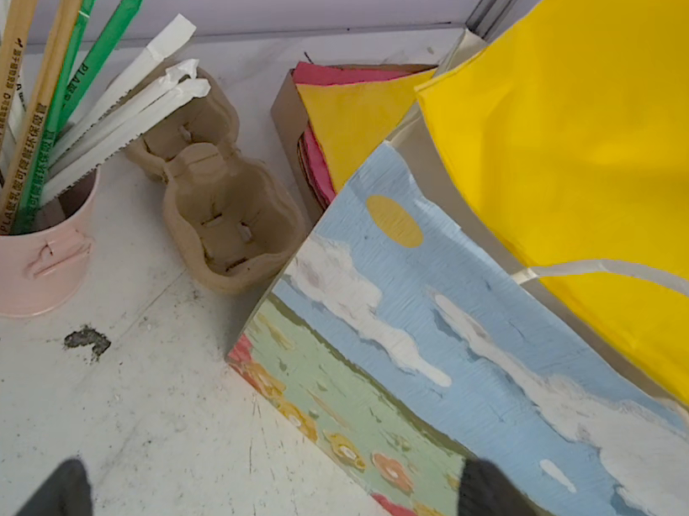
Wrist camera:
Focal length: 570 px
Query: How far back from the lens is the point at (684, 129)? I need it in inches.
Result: 9.9 inches.
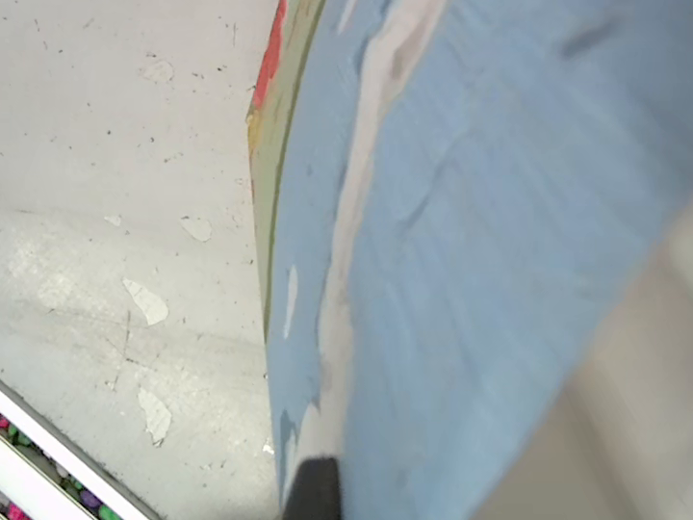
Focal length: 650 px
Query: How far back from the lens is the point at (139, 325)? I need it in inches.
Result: 14.4 inches.
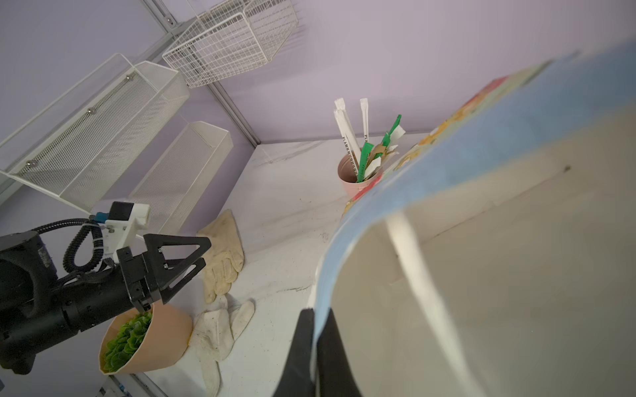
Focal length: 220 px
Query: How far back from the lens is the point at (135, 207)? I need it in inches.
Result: 13.1 inches.
